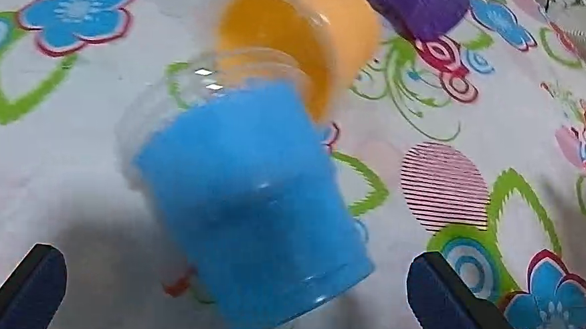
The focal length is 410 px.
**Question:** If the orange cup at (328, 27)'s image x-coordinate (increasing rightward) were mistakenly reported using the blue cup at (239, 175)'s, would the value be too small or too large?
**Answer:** too small

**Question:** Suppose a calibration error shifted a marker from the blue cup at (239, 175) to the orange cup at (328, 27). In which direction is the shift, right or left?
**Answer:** right

